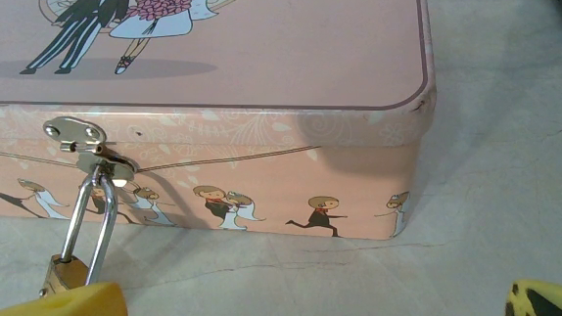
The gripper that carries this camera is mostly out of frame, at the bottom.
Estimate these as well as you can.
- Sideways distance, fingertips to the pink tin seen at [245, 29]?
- 2.6 centimetres left, roughly.
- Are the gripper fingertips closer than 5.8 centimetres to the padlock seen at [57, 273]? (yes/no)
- no
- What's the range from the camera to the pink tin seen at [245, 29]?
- Approximately 14.8 centimetres.
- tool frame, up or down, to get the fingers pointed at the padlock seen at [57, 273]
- You'd move down.
